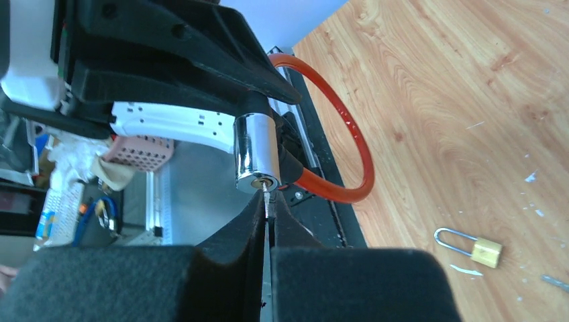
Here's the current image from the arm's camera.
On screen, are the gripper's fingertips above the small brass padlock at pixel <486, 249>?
Yes

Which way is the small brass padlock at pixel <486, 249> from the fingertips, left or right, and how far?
Right by 0.251 metres

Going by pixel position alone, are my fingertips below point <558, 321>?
No

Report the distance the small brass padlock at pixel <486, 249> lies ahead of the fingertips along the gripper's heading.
0.058 metres

